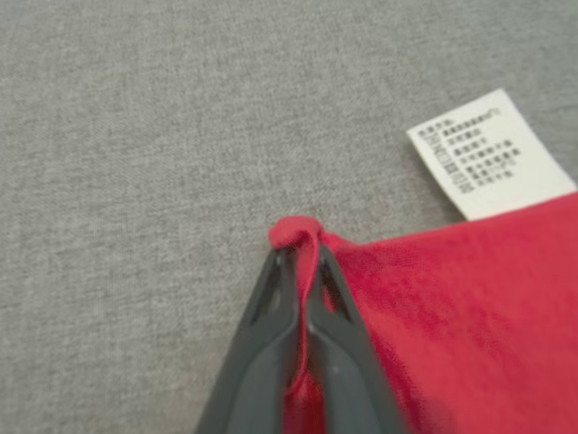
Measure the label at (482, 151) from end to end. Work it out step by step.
Actual span ≈ 3.0 cm
Edge pixels: (451, 109), (523, 206)
Span in pixels = sqrt((523 - 451)^2 + (206 - 109)^2) = 121 px
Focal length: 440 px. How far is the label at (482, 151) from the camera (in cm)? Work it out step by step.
Depth = focal length * actual span / span in pixels = 440 * 3.0 / 121 = 10.9 cm
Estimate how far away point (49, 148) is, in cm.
12.1
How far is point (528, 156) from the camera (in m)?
0.105
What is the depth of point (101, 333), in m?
0.095
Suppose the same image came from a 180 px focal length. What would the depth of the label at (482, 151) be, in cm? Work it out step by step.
Depth = focal length * actual span / span in pixels = 180 * 3.0 / 121 = 4.5 cm
